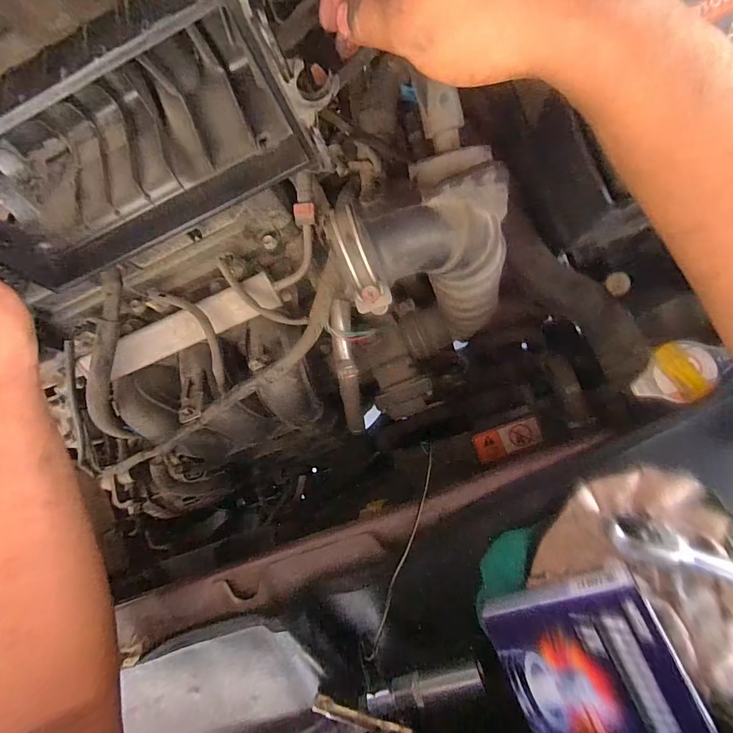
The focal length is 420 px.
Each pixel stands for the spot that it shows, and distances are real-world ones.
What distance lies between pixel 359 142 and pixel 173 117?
0.16m

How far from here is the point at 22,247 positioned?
328mm

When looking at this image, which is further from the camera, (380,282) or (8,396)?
(8,396)

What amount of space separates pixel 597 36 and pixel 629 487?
25.6cm

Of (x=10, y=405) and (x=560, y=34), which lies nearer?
(x=560, y=34)

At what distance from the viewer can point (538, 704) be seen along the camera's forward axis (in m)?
0.27

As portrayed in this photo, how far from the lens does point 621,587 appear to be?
0.814 feet

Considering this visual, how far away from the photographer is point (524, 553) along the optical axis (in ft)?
0.94

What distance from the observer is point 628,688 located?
0.808ft

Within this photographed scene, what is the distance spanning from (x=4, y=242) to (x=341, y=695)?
42.3 centimetres

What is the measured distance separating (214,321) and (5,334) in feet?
0.49

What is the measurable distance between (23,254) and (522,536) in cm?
43.3

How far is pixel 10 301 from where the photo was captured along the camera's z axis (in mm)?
284

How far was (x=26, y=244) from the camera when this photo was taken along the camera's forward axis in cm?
33.0

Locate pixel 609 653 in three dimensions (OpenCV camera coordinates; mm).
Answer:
(145, 171, 250)

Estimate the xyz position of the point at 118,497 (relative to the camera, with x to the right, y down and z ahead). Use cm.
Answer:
(-27.1, 14.3, 45.6)

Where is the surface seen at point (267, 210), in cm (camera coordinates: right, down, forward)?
(-8.9, -14.1, 37.6)

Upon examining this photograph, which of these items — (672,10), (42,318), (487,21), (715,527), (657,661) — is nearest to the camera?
(672,10)

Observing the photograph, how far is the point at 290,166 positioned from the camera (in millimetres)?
344

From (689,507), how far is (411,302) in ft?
0.94

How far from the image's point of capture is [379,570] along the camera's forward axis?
0.31m

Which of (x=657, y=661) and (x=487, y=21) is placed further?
(x=657, y=661)

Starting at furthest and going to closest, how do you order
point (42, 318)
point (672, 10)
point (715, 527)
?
point (42, 318)
point (715, 527)
point (672, 10)
